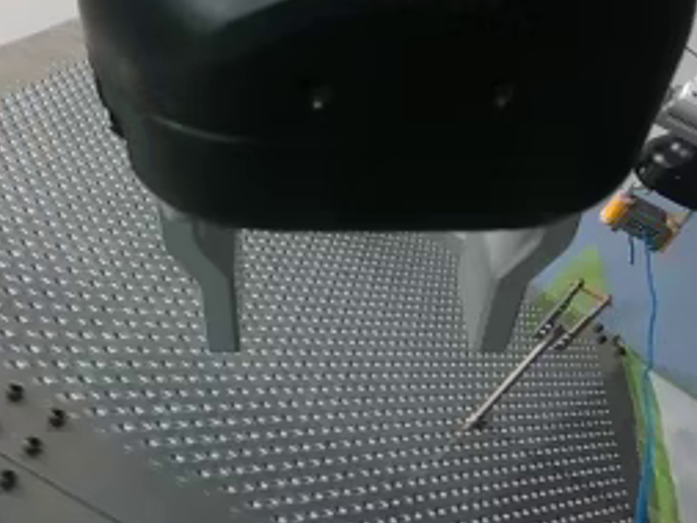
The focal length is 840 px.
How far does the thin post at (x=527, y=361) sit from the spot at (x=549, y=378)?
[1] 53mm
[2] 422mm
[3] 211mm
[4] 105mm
3
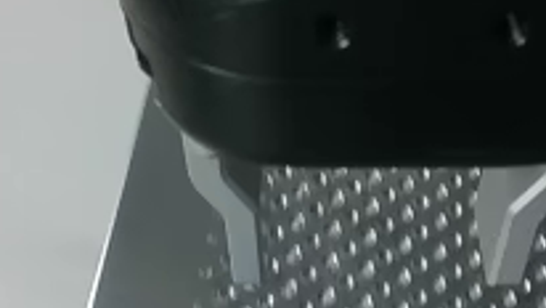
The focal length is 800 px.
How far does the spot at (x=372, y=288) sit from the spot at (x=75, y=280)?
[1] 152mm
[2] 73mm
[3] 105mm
1
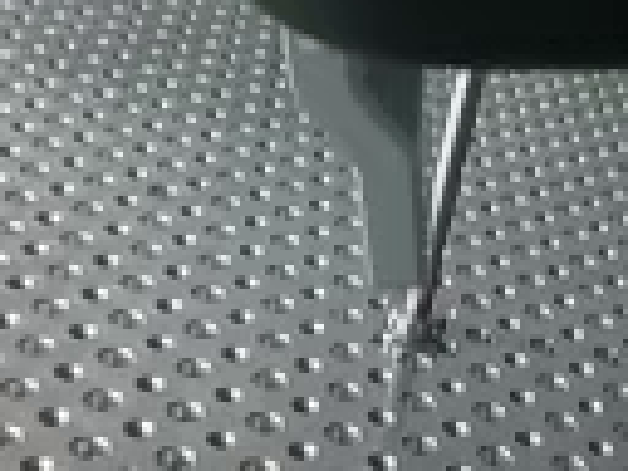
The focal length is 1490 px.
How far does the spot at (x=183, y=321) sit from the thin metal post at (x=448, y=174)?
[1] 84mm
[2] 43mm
1
